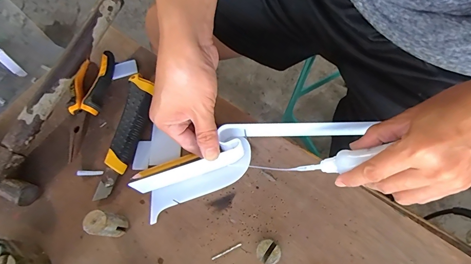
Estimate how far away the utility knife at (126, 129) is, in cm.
38.5
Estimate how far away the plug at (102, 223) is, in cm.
33.2
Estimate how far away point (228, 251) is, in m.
0.34
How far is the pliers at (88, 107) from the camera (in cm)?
40.1
